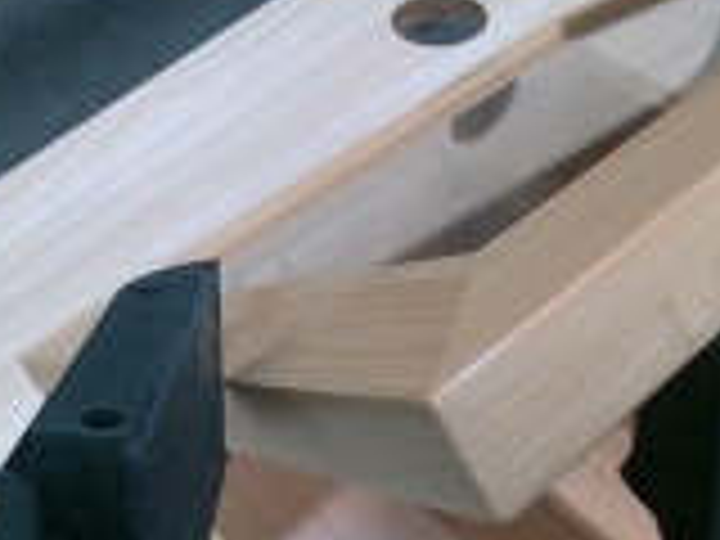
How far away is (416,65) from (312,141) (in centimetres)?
7.3

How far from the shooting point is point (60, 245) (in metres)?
0.42

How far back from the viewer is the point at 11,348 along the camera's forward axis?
382 millimetres

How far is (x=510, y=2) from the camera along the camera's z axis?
0.52 m

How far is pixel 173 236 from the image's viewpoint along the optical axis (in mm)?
418

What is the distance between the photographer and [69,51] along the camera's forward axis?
158.5cm

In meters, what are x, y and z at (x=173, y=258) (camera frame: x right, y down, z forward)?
(-0.078, -0.004, 0.409)

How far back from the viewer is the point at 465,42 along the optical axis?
0.50m

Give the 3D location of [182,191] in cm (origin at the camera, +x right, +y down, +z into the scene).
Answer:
(-7.9, -3.5, 43.5)

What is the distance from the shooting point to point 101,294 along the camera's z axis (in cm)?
39.8

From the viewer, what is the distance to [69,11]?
166.6 cm

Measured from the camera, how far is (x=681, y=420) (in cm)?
9.6

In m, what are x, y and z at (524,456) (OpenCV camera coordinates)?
(0.013, 0.015, 0.078)
